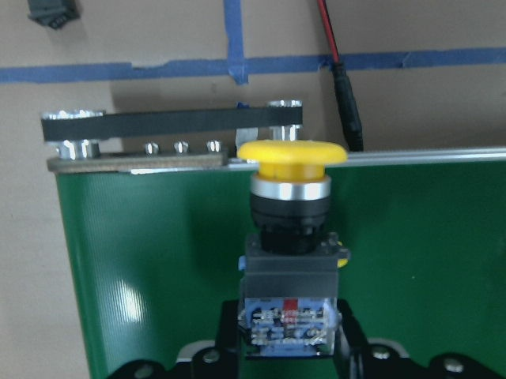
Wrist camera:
> Vertically, in the gripper's view, how far is the yellow-capped push button at x=285, y=161 from the jaws' center line?
up 2.8 in
